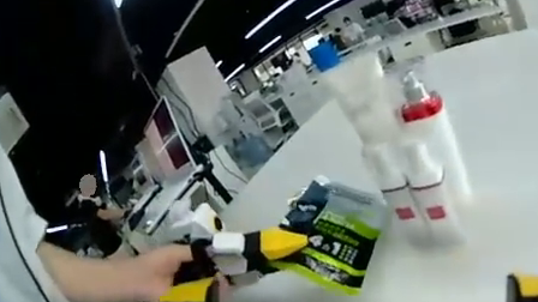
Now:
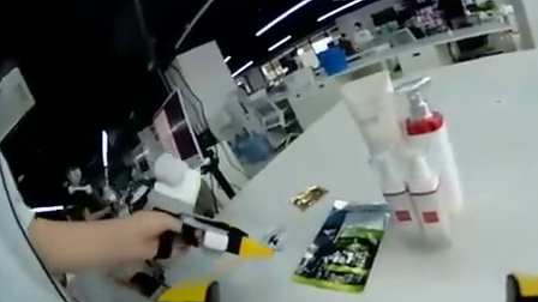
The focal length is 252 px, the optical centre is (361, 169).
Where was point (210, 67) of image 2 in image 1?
[203, 73]
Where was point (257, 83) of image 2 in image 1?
[251, 85]
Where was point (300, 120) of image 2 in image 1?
[296, 118]
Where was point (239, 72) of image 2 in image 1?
[232, 76]
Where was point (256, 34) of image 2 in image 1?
[245, 36]
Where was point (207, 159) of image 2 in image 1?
[199, 166]
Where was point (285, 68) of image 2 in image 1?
[277, 68]
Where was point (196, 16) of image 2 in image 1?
[184, 23]
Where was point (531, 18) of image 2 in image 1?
[521, 0]
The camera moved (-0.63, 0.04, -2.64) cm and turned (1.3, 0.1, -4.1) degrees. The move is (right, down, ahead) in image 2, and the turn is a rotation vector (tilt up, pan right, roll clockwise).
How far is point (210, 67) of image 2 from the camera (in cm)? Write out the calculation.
In image 1: (203, 73)
Lens distortion: too large to triangulate
Estimated depth ≈ 389.7 cm
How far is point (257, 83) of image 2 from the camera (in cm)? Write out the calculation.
In image 1: (251, 85)
Lens distortion: too large to triangulate
Estimated depth ≈ 499.8 cm
